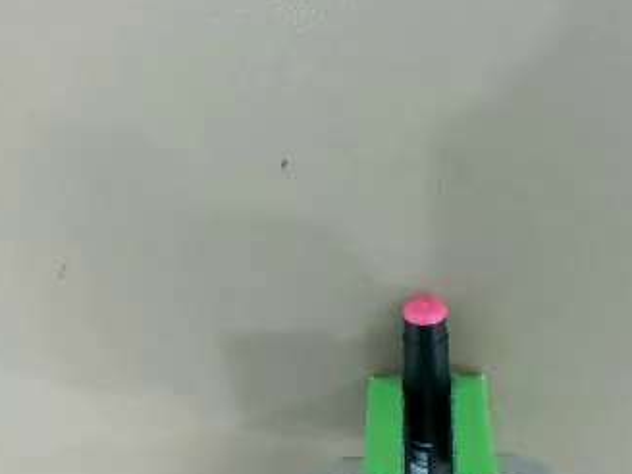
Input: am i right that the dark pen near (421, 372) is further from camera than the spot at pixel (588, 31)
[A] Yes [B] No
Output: A
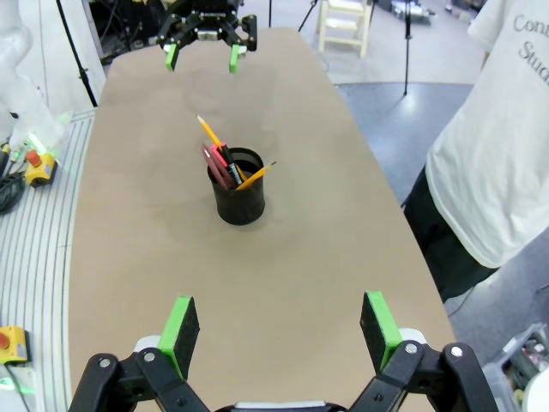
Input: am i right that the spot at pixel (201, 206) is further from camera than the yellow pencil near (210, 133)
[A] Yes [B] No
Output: A
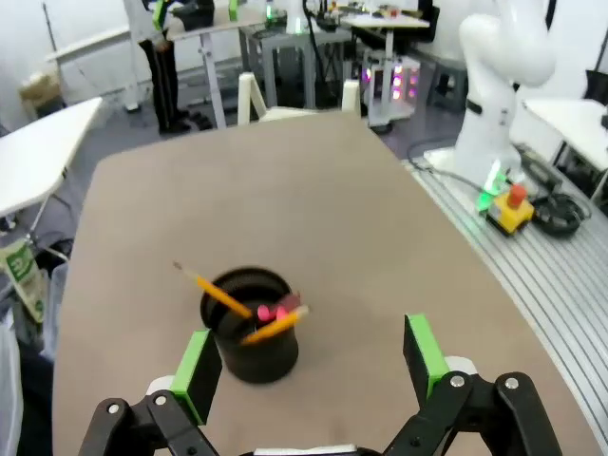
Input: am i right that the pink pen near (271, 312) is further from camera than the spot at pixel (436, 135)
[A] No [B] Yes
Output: A
